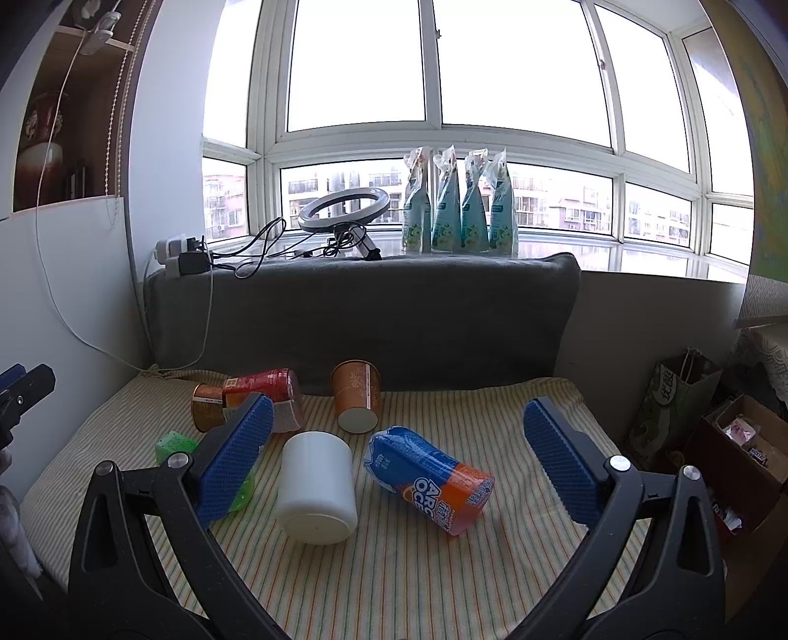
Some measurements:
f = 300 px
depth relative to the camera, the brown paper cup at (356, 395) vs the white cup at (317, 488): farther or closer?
farther

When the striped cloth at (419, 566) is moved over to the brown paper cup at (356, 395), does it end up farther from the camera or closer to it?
farther

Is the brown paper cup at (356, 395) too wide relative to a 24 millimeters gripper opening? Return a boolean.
true

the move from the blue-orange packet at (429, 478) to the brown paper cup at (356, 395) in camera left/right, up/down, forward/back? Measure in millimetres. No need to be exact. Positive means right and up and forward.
[-76, +38, +133]

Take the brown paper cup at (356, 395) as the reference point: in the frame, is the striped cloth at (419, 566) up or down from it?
down

